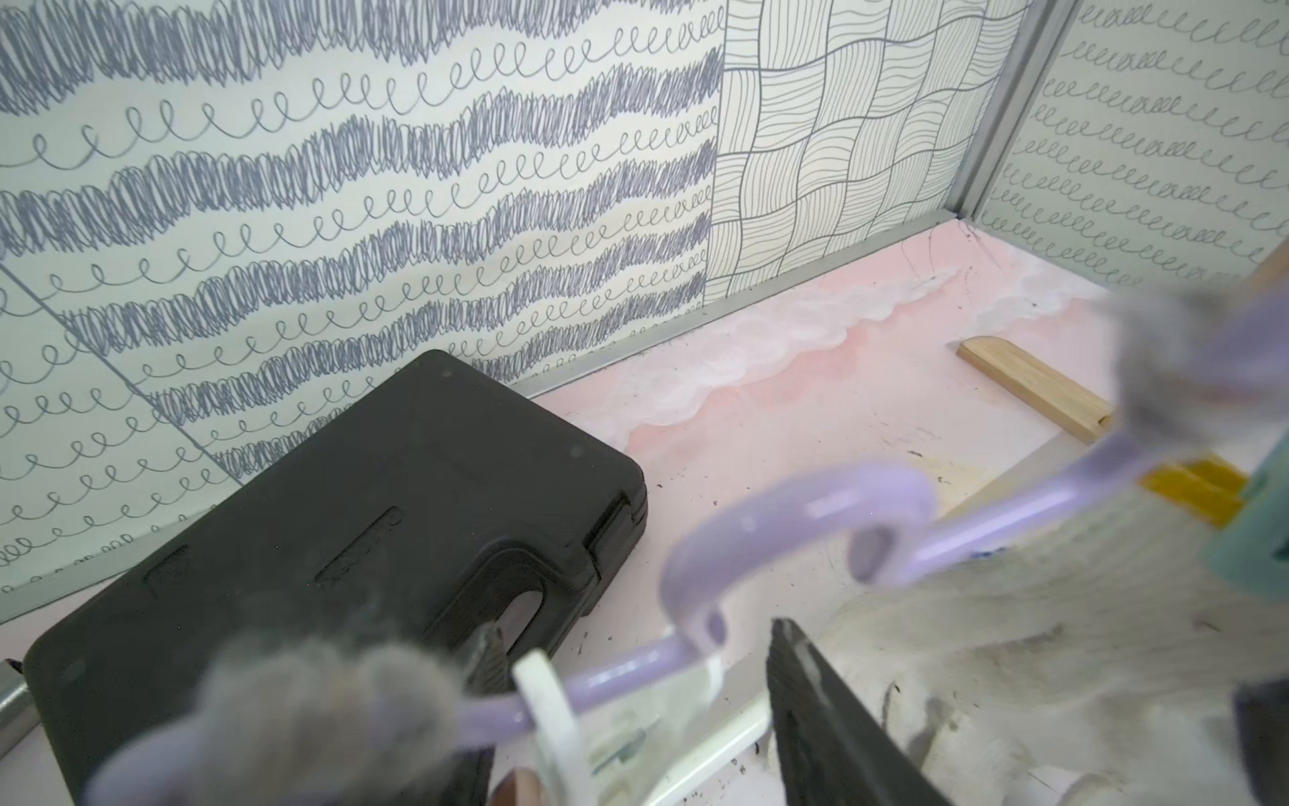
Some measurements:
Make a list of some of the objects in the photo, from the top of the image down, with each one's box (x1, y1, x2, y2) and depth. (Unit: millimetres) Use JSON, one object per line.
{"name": "wooden block", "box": [957, 336, 1112, 444], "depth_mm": 320}
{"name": "black plastic case", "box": [25, 351, 647, 799], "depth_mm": 237}

